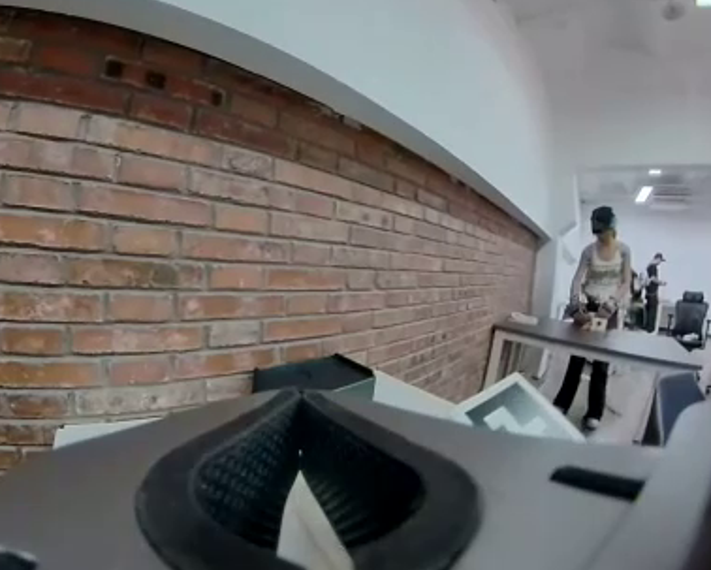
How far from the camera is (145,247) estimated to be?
0.40m

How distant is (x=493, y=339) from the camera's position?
1776 millimetres

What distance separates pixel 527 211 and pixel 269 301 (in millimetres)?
1715

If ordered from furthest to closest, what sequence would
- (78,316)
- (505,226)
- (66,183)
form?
(505,226)
(78,316)
(66,183)

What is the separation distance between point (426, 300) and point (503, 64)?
56.14 inches

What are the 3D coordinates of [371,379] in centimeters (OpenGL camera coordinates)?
(4.0, -21.8, -65.9)

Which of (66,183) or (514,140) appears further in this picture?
(514,140)

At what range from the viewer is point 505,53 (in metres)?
1.34

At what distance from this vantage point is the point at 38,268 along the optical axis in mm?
273

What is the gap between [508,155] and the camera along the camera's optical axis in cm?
131.1

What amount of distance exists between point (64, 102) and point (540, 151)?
273.6 centimetres

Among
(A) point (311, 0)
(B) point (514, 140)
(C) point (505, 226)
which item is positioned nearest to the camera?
(A) point (311, 0)

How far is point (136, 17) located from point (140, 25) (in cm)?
1.9

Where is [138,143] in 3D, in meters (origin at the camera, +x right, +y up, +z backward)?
(-0.362, 0.237, -0.354)

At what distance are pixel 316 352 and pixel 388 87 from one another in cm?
68.3

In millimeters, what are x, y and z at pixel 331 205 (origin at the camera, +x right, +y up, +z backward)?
(-56, 198, -691)

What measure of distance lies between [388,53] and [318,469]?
2.635ft

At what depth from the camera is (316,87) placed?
0.50 metres

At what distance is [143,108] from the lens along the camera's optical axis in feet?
1.13

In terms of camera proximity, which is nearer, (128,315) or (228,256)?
(128,315)

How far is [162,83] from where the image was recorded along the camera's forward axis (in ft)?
1.16

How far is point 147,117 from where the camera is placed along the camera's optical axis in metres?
0.35
